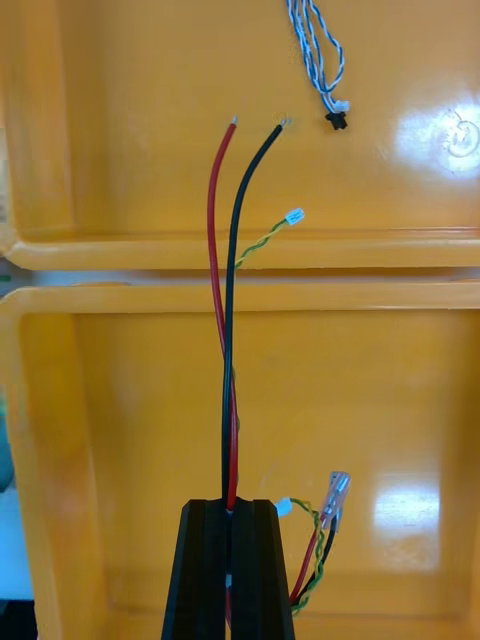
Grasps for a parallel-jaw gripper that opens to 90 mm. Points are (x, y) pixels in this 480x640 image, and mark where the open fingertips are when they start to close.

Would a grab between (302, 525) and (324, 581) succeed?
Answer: No

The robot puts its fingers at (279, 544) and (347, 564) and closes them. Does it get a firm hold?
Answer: Yes

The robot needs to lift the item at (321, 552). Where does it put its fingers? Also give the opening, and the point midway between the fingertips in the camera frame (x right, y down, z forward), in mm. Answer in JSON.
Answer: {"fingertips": [[284, 538], [347, 561]], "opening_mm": 55, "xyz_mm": [67, 183, 311]}

